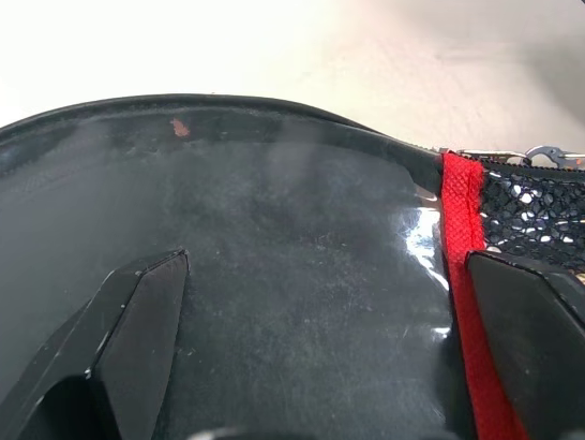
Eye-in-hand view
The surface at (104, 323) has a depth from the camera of 2.6 inches.
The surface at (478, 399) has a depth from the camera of 3.4 inches.
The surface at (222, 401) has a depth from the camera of 3.6 inches.
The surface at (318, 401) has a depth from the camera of 3.6 inches.
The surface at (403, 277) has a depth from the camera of 4.2 inches.
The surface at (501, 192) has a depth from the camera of 4.4 inches.
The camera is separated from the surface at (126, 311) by 2.7 inches.
